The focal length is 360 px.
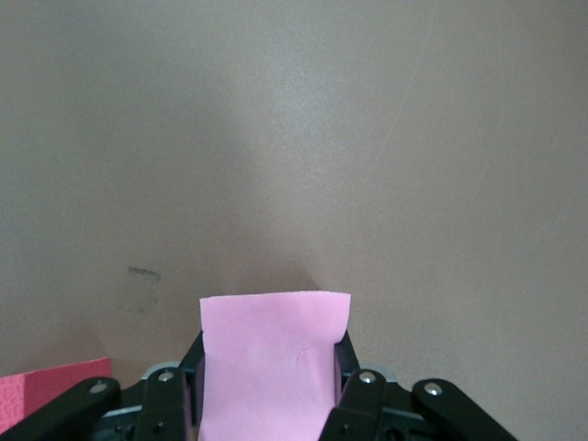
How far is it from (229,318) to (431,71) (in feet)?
0.67

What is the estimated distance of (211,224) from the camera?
0.691 feet

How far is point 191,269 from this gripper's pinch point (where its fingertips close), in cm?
7.4

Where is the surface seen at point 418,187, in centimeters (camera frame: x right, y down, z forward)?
(7.3, -2.2, 21.5)

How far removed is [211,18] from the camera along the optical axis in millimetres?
249

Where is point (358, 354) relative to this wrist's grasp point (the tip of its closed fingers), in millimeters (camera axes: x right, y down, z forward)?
(44, 8, 28)

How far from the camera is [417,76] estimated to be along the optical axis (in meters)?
0.23

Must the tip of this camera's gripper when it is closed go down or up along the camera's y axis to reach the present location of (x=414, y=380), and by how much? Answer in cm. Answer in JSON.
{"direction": "down", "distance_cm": 2.1}

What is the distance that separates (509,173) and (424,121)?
60 millimetres

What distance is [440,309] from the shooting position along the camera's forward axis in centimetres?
19.7

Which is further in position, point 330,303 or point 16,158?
point 16,158

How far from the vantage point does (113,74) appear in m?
0.24

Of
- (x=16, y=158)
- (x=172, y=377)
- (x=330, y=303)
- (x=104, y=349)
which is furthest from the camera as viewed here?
(x=16, y=158)

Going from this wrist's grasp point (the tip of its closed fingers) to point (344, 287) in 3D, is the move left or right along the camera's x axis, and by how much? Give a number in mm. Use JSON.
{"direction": "right", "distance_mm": 37}

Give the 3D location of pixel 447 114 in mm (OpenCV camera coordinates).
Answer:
(97, -71, 227)

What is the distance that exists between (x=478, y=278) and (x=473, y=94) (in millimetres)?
120

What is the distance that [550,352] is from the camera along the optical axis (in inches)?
7.50

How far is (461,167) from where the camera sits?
0.22 metres

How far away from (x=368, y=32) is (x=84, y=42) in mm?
197

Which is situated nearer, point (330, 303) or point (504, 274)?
point (330, 303)

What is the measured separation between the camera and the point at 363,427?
0.09m

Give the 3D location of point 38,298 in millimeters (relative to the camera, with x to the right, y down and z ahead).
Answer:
(-147, 42, 201)

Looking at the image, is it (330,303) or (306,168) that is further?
(306,168)

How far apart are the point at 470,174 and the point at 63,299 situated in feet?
0.82

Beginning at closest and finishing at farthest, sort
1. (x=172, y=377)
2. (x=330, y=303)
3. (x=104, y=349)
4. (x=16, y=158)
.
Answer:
(x=172, y=377) → (x=330, y=303) → (x=104, y=349) → (x=16, y=158)

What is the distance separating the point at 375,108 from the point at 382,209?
67 mm

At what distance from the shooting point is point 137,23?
0.25 m
